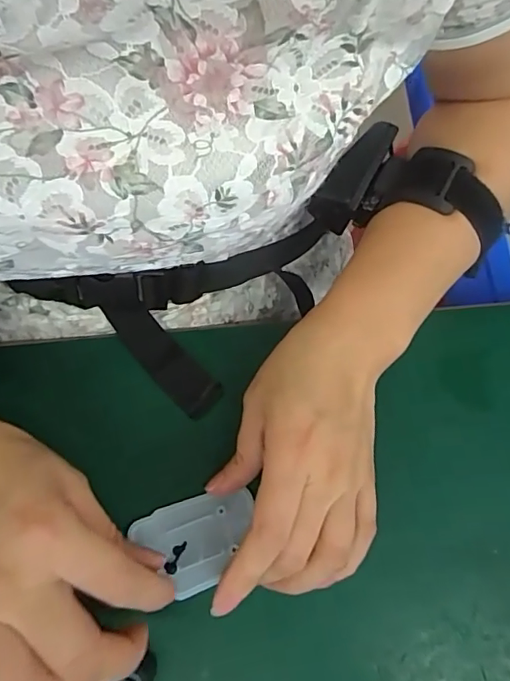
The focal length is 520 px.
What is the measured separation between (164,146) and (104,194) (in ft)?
0.09

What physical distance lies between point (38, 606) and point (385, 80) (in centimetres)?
23.3

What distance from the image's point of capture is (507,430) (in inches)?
11.44

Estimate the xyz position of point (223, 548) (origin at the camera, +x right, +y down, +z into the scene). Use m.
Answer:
(-0.017, 0.109, 0.273)

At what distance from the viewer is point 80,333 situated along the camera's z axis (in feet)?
1.08

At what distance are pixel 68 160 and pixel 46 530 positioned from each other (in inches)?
5.46

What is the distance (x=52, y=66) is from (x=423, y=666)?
0.30 metres

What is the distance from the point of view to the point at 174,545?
0.28 metres

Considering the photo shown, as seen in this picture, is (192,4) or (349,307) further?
(349,307)

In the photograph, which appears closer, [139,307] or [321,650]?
[321,650]

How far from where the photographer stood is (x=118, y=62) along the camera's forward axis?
0.556 ft

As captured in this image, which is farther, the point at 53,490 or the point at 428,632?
the point at 428,632

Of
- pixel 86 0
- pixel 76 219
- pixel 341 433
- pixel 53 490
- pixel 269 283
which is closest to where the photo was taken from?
pixel 86 0

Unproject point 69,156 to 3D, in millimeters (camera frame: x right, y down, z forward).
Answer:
(-64, -63, 178)

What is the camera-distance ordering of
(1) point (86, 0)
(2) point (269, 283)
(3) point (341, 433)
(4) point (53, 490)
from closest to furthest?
(1) point (86, 0)
(4) point (53, 490)
(3) point (341, 433)
(2) point (269, 283)

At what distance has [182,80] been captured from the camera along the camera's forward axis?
172mm

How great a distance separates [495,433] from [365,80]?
7.97 inches

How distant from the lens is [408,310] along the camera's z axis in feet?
0.89

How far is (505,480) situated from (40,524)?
0.771ft

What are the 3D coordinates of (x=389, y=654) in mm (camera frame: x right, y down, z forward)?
(66, 154, 255)

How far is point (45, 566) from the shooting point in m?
0.20

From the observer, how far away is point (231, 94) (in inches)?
7.12

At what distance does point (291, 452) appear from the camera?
0.766 feet
